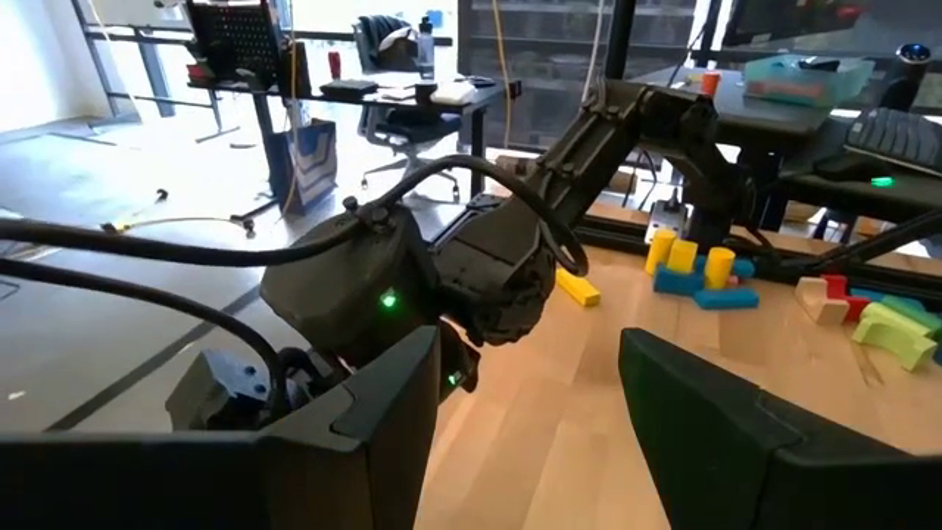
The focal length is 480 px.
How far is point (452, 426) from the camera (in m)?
0.427
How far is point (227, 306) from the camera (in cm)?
202.0
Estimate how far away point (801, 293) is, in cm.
60.3
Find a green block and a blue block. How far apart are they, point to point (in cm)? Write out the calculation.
Green block: pixel (898, 304), depth: about 55.4 cm
Blue block: pixel (730, 299), depth: about 58.7 cm
Gap in the image plane: about 18.1 cm
Depth gap = 58.7 - 55.4 = 3.3 cm
Distance = sqrt(gap in the image plane^2 + depth gap^2) = sqrt(18.1^2 + 3.3^2) = 18.4 cm
